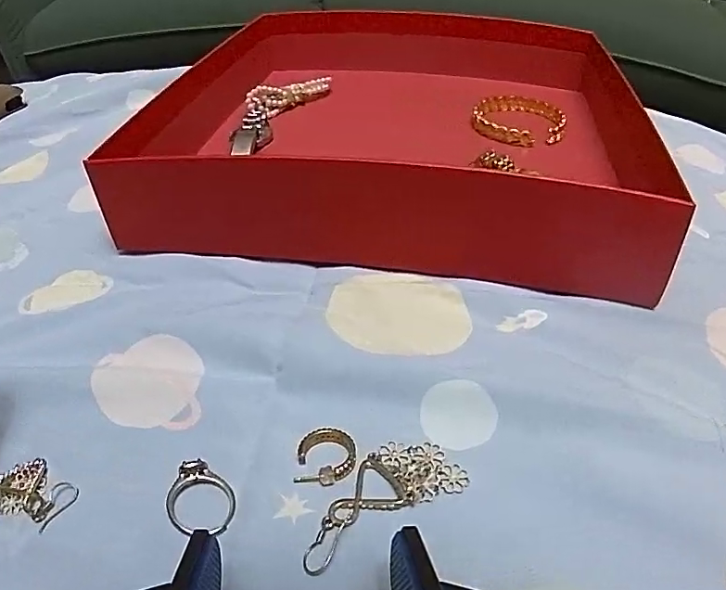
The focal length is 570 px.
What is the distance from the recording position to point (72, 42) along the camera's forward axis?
1.00m

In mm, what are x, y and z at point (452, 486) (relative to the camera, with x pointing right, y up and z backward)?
(27, -54, -156)

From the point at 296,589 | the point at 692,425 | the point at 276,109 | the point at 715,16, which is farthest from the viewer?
the point at 715,16

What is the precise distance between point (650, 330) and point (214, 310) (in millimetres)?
169

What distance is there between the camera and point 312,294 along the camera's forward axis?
219mm

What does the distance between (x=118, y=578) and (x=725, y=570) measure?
17.7 centimetres

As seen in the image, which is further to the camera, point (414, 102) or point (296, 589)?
point (414, 102)

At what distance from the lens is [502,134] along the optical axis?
0.31m

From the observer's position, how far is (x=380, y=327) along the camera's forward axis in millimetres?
204

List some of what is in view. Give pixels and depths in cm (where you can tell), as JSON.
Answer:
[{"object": "small drop earring", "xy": [29, 493], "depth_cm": 15.4}, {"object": "silver ring", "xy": [200, 502]}, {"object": "red box", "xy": [395, 237], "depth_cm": 21.7}, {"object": "infinity-shaped earring", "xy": [376, 497], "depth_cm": 15.4}]

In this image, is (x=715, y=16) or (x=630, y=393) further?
(x=715, y=16)

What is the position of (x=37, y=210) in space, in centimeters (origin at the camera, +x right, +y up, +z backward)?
(-18.5, 5.6, -29.1)

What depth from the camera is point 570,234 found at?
0.20 m

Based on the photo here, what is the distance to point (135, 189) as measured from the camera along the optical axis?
0.728 ft

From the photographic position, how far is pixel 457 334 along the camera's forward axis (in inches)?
7.86

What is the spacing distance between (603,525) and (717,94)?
2.860 feet

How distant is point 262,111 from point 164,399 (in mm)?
213

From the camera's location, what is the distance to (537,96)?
0.37 m
